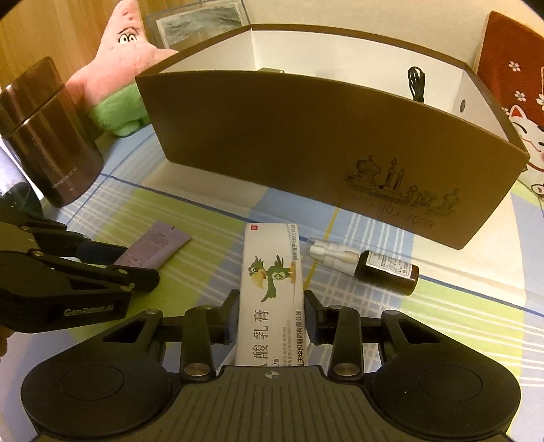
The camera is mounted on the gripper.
Operator: depth from camera for pixel <344, 247>
Round it.
Robot: approximately 19 centimeters
Operator: From the camera, how far is pixel <87, 248>? Round it.
Robot: approximately 16 centimeters
Operator: For this image, determine the depth of pixel <427, 63>. Round it.
Robot: approximately 24 centimeters
Operator: Tell me the distance from the camera to pixel <186, 266>. Round it.
Robot: approximately 20 centimeters
